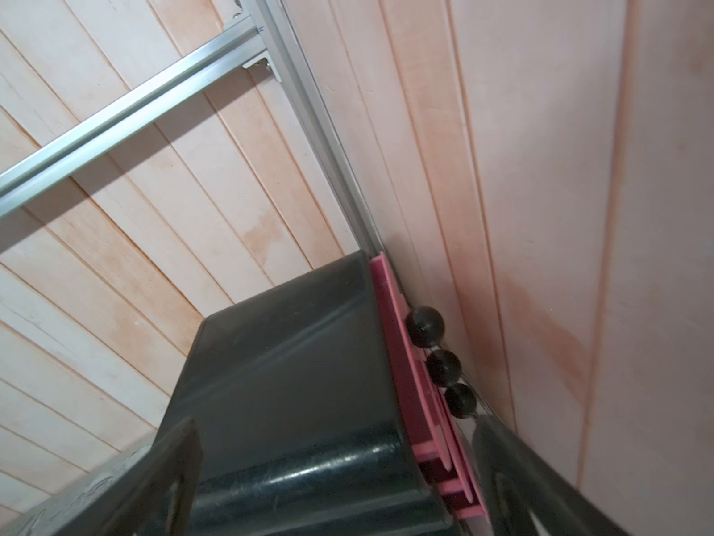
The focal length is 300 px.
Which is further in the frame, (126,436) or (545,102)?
(126,436)

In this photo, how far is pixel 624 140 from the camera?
0.08m

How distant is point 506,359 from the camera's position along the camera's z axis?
24.1cm

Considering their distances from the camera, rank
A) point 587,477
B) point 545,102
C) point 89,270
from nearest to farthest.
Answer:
point 545,102 < point 587,477 < point 89,270

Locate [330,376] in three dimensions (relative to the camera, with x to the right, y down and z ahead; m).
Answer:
(-0.020, 0.070, 0.209)

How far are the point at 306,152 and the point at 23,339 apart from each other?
0.48 metres

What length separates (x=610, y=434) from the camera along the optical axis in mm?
160

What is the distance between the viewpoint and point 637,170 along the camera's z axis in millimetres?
80

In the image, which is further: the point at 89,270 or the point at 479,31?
the point at 89,270

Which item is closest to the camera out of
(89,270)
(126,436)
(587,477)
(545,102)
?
(545,102)

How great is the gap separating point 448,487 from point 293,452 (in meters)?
0.10

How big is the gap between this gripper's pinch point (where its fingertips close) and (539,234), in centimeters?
10.6

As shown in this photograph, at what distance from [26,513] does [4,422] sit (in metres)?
0.19

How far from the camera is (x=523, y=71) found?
9.4 centimetres

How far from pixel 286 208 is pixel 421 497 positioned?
0.35 metres

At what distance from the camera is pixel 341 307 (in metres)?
0.25

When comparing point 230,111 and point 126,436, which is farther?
point 126,436

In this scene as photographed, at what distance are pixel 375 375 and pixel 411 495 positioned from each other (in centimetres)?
6.4

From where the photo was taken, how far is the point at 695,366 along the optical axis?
97 mm

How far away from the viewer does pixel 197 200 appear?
15.17 inches

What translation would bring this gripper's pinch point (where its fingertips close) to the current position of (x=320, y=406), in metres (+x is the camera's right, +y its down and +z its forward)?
(-0.020, 0.035, 0.101)

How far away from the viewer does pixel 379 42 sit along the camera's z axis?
0.537 ft

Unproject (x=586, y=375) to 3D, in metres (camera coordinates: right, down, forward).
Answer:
(0.111, 0.048, 0.152)

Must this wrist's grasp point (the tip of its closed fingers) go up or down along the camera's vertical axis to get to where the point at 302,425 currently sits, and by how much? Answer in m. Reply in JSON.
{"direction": "down", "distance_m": 0.045}

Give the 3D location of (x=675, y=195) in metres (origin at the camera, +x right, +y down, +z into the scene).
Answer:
(0.076, -0.016, 0.076)

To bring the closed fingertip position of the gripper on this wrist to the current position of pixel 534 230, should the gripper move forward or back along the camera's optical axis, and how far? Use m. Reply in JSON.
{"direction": "forward", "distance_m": 0.034}

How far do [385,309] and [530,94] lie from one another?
16.7 centimetres
